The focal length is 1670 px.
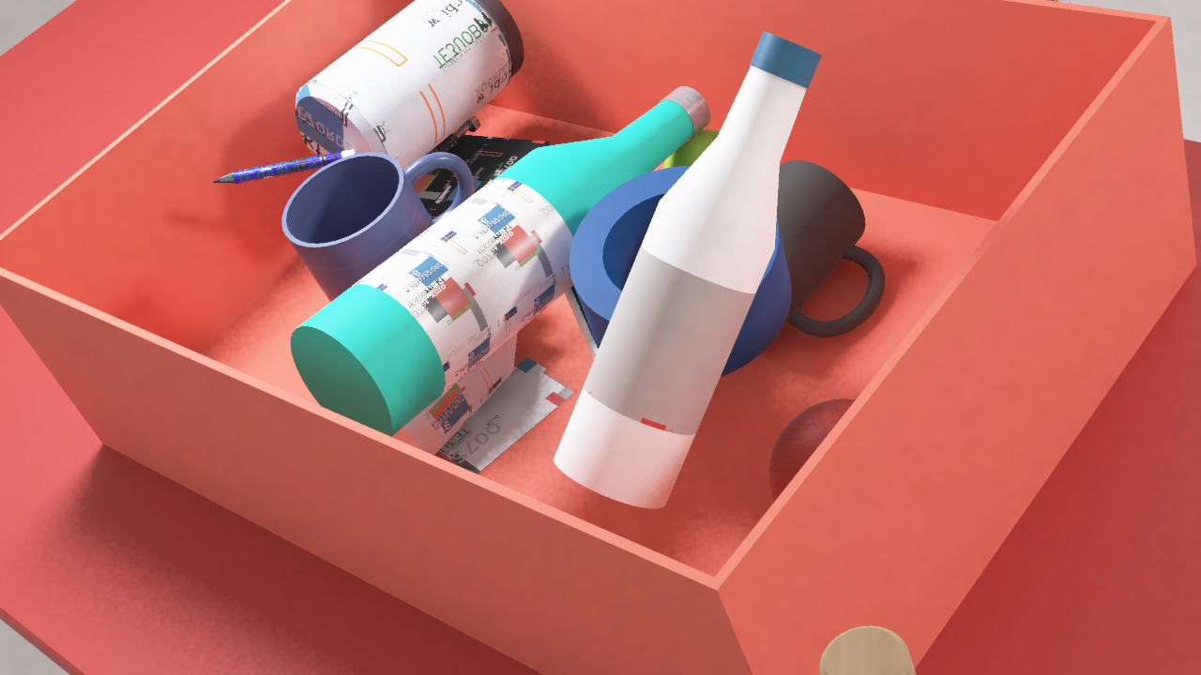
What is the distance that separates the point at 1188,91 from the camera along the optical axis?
254.3cm

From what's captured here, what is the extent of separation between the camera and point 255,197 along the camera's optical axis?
1.191 m

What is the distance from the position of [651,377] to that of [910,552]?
0.146 m

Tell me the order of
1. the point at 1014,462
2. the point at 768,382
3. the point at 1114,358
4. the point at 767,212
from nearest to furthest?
the point at 767,212 < the point at 1014,462 < the point at 1114,358 < the point at 768,382

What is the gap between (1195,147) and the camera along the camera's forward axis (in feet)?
3.366

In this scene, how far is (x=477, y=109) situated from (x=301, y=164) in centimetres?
13.7

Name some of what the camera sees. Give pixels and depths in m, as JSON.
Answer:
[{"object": "mug", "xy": [356, 205], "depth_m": 1.060}, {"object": "bolt", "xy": [457, 137], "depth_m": 1.200}]

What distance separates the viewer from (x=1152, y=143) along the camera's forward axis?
0.868 m

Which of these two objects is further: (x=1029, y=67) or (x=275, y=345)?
(x=275, y=345)

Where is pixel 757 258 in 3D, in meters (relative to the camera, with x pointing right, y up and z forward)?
(0.074, 0.037, 0.788)

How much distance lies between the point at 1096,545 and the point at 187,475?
0.563m

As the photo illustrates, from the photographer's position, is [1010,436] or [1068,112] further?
[1068,112]

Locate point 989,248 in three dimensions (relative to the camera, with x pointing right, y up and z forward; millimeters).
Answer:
(178, 41, 765)

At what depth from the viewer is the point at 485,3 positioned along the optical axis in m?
1.166

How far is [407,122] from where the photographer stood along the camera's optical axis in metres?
1.116

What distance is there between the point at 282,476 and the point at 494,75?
363 mm

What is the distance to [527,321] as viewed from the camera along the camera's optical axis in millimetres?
930

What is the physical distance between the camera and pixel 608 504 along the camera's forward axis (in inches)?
37.65
